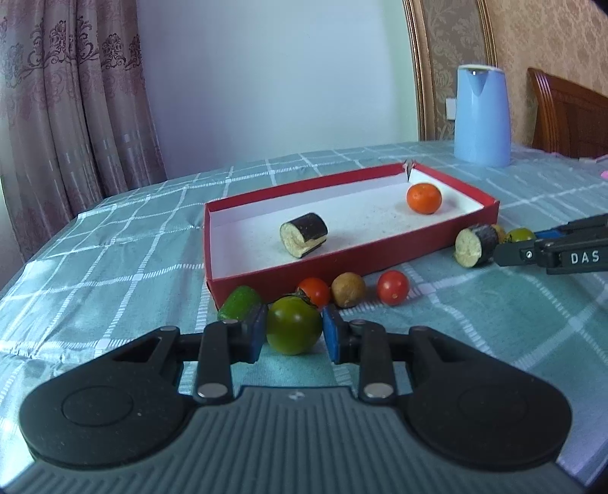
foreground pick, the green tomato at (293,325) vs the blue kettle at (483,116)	The green tomato
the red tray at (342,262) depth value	8.7in
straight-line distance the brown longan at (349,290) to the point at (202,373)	5.8in
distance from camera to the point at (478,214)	9.8in
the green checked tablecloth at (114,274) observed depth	11.4in
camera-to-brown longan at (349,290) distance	7.9in
